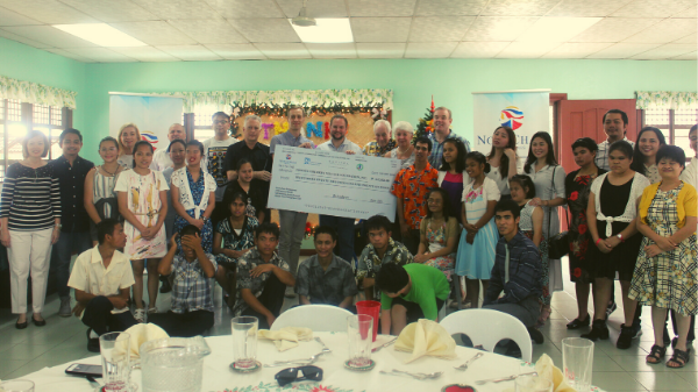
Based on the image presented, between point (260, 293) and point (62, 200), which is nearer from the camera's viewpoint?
point (260, 293)

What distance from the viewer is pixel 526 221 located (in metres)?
3.70

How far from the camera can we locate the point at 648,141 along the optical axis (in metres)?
3.55

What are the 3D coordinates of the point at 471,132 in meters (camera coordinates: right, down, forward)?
(2.13, -1.11, 7.84)

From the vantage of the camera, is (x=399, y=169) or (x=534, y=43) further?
(x=534, y=43)

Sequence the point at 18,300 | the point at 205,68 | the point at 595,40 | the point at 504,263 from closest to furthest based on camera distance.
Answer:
the point at 504,263
the point at 18,300
the point at 595,40
the point at 205,68

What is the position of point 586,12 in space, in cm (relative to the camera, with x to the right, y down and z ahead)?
(286, -221, 543)

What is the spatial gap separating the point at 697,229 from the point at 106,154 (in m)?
4.68

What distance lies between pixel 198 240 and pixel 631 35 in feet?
21.1

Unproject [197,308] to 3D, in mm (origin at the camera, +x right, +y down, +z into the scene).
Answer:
(-1147, 852, 3412)

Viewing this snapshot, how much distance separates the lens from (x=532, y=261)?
2969mm

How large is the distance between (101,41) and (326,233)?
5447mm

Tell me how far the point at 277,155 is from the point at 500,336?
2.86 metres

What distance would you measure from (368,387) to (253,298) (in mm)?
1998

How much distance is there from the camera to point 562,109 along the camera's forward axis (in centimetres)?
766

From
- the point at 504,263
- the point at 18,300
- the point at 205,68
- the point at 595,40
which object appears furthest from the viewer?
the point at 205,68

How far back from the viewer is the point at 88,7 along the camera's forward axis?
5.25 metres

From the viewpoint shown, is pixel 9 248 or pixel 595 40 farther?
pixel 595 40

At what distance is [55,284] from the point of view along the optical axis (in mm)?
4684

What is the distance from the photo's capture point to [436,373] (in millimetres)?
1427

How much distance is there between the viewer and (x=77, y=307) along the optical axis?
10.5 ft

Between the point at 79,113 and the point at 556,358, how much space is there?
811 centimetres

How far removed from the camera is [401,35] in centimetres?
632
